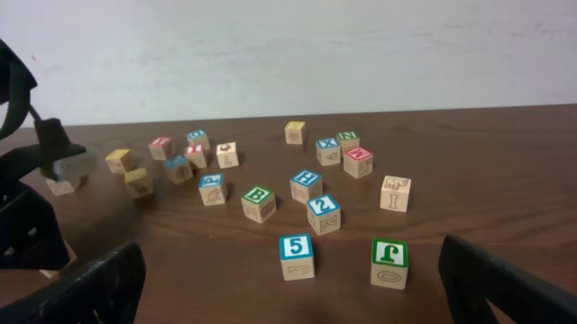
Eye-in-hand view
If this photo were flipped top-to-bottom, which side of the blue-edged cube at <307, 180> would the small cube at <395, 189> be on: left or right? right
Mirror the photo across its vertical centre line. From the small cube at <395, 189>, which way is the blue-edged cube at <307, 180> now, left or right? right
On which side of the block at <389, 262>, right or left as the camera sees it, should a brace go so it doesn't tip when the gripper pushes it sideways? right
